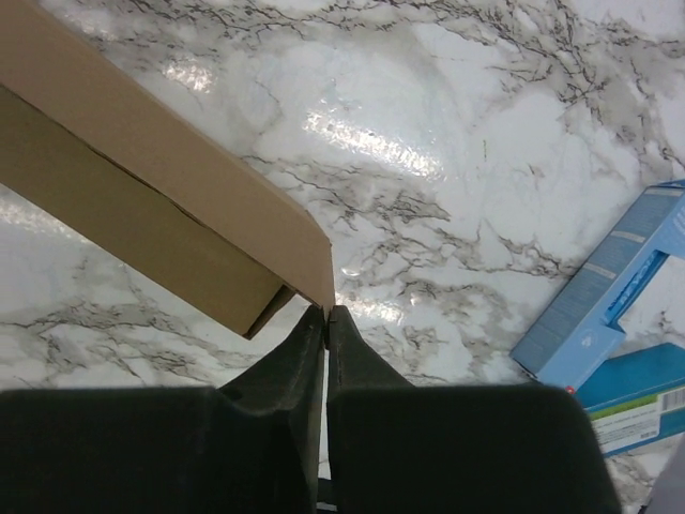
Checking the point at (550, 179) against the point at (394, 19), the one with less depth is the point at (394, 19).
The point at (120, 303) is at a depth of 0.246 meters.
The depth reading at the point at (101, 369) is 0.254 meters.
